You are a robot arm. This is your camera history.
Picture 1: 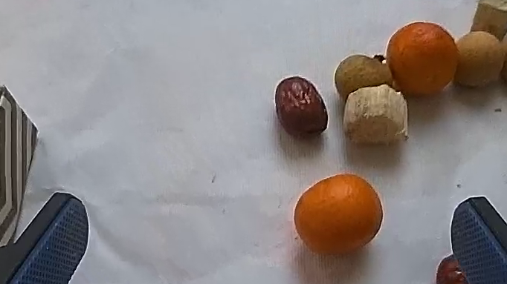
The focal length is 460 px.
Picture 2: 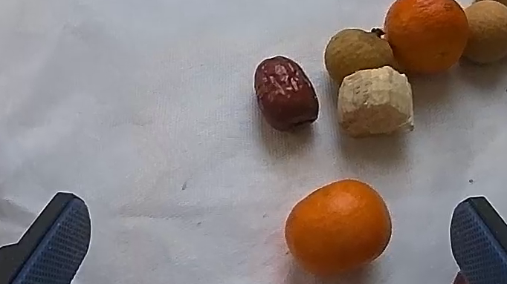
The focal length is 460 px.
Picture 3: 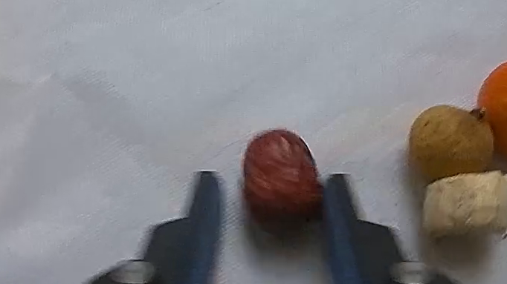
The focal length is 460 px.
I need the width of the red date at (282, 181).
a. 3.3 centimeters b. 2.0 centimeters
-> b
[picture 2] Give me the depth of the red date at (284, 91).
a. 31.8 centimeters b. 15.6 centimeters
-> b
